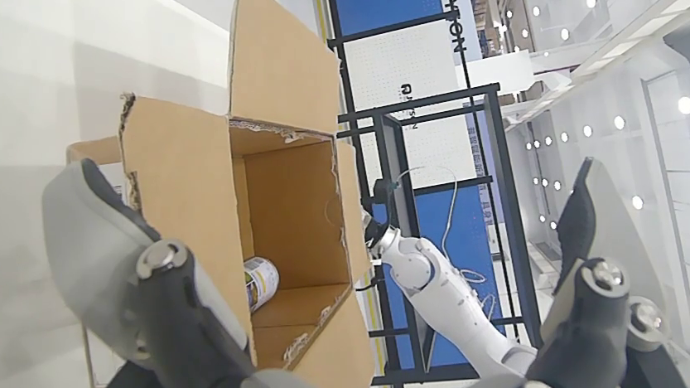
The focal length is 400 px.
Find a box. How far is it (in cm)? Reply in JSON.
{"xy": [264, 180], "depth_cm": 62.6}
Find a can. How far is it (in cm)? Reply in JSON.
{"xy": [260, 274], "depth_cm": 51.1}
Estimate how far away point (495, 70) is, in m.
4.416
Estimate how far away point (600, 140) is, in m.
5.676
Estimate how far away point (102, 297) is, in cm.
7.6
